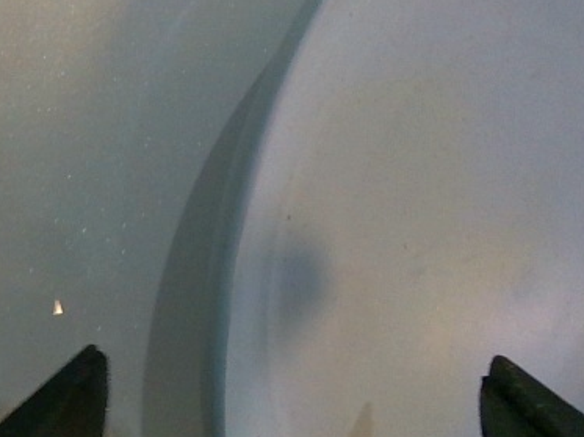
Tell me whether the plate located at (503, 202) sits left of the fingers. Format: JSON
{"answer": false}
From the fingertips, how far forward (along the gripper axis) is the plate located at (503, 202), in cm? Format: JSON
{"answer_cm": 5.3}
